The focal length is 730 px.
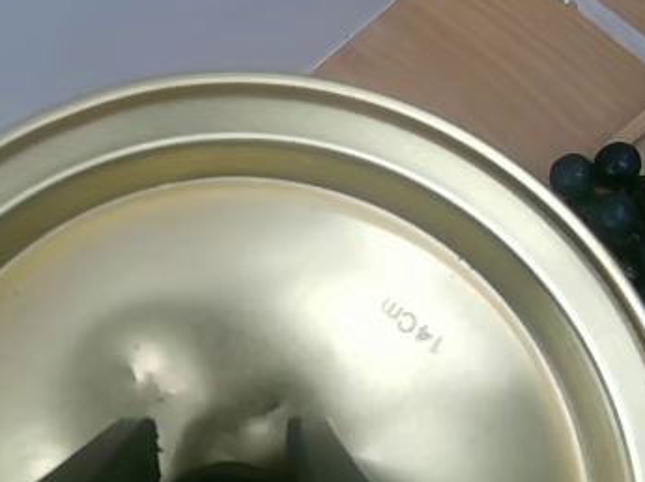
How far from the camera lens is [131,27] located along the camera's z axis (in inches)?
16.74

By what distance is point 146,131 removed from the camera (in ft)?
0.482

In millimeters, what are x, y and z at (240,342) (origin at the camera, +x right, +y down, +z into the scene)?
(-16, 20, 144)

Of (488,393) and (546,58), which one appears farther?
(546,58)

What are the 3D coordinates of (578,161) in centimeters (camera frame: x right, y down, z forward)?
(11.7, -3.6, 33.8)

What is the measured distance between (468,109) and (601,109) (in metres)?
0.069

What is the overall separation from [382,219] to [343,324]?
0.074 feet

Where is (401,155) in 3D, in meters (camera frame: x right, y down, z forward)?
(0.016, -0.017, 0.146)

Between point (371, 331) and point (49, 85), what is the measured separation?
344 mm

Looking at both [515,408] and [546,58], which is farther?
[546,58]

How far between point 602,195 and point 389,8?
17.4 centimetres

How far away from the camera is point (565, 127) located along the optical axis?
38.9 cm

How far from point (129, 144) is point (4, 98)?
0.323m

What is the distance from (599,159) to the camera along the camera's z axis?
1.116ft

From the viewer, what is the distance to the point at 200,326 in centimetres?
14.4

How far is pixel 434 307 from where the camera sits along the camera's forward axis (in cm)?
14.6

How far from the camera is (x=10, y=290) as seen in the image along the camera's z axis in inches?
5.79

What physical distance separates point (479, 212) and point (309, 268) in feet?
0.116

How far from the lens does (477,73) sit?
1.339ft

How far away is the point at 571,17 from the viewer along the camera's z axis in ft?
1.339
